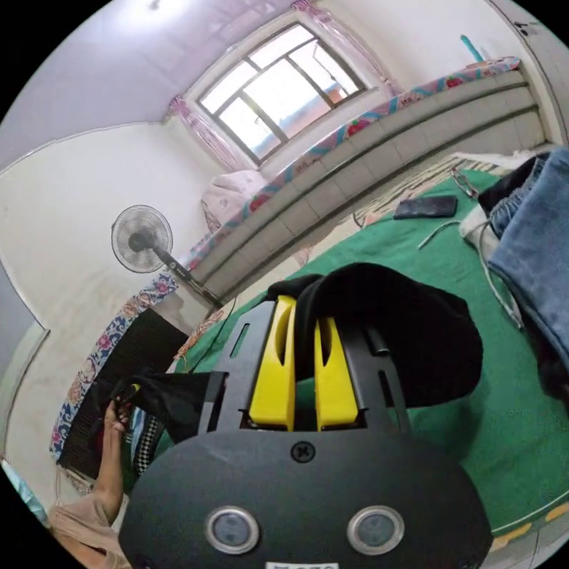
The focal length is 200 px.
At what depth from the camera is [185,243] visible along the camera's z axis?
89.36 inches

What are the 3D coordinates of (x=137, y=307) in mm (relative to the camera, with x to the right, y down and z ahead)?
(-1182, 156, 1383)

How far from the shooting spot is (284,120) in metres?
2.782

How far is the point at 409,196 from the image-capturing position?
1.997 feet

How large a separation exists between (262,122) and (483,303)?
12.798 feet

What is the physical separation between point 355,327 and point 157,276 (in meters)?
1.978

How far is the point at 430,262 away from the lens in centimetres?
35.8

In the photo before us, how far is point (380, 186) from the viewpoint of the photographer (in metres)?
1.188

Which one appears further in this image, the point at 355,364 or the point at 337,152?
the point at 337,152

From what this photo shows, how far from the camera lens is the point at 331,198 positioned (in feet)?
4.334

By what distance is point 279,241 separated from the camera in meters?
1.570

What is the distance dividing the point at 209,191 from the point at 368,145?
2.216 metres

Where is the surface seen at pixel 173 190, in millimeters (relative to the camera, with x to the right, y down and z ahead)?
(-1555, -1299, 2430)

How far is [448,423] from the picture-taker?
6.18 inches

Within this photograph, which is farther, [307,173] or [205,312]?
[205,312]

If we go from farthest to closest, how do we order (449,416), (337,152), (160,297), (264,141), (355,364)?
(264,141) > (160,297) > (337,152) > (449,416) > (355,364)

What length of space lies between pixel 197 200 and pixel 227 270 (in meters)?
1.631

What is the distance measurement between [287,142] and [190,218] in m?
2.022

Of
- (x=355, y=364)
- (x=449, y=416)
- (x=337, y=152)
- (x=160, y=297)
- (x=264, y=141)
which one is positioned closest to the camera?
(x=355, y=364)

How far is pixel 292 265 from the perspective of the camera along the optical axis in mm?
938

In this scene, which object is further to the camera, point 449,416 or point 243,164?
point 243,164

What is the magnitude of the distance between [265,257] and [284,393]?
163.5 centimetres

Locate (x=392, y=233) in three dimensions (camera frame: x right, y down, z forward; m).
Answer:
(0.305, -0.153, 0.518)
